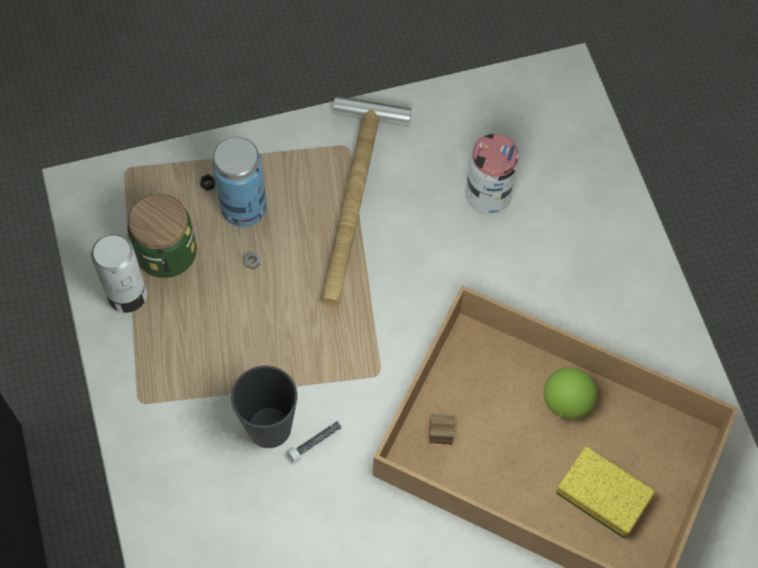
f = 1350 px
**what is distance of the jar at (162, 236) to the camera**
Approximately 1.74 m.

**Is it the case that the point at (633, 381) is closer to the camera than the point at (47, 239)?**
Yes.

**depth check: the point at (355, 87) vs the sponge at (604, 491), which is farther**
The point at (355, 87).

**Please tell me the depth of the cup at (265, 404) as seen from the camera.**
Approximately 1.73 m.

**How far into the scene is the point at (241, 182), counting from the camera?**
Approximately 1.75 m.

